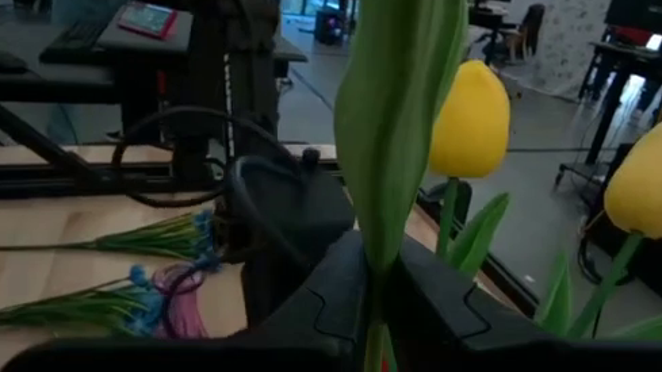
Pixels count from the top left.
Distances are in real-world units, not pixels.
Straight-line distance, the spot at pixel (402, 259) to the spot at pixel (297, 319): 33 millimeters.
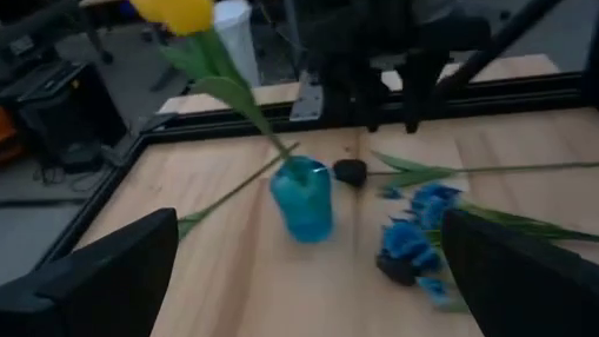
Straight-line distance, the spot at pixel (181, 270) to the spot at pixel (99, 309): 412 millimeters.
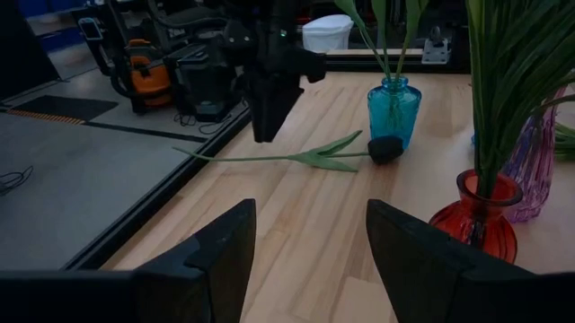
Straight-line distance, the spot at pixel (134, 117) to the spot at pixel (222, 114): 875 millimeters.
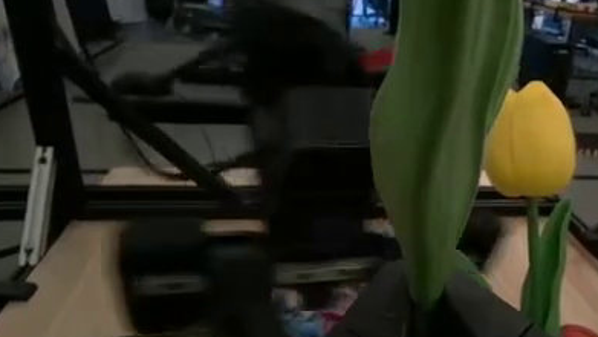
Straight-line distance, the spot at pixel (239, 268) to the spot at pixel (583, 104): 4767 millimeters.
